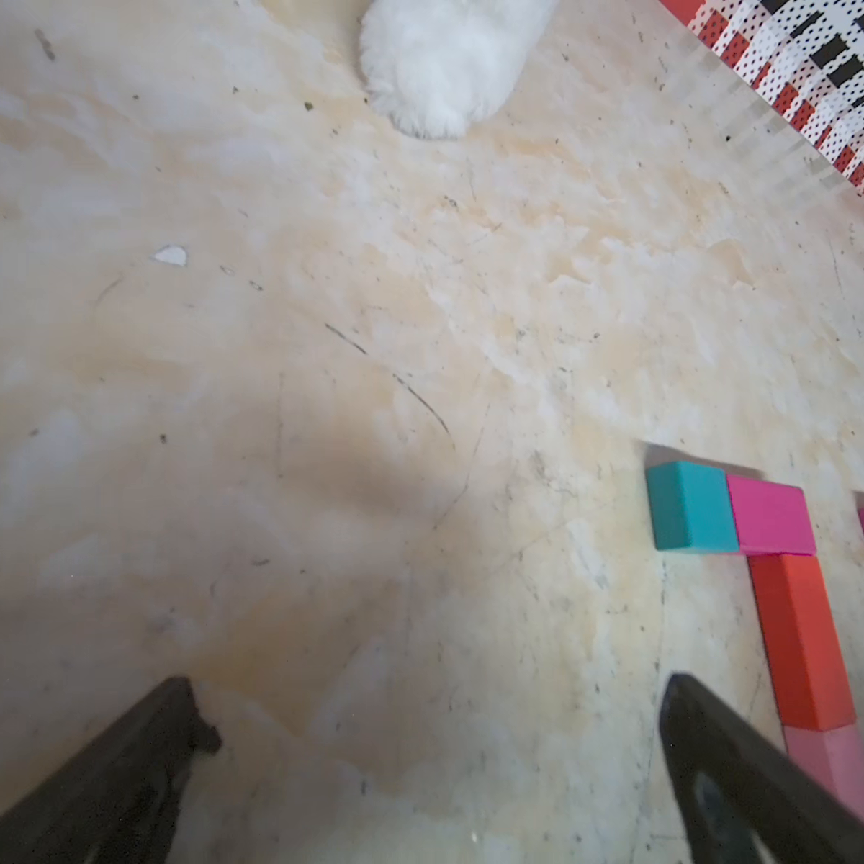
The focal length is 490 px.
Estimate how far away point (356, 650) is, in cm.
11.9
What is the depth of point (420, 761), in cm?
12.0
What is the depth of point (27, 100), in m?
0.116
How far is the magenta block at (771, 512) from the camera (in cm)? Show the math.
Real size ≈ 2.9 cm
Endpoints: (771, 554), (772, 483)
Size in the image = √((772 - 771)² + (554 - 483)²) = 71 px
Depth = focal length × real size / size in the image = 490 × 2.9 / 71 = 20.0 cm
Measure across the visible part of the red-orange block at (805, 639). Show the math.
Real size ≈ 3.1 cm
Endpoints: (765, 648), (836, 633)
Size in the image = √((836 - 765)² + (648 - 633)²) = 73 px
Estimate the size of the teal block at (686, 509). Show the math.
Real size ≈ 3.2 cm
Endpoints: (651, 513), (730, 504)
Size in the image = √((730 - 651)² + (513 - 504)²) = 80 px
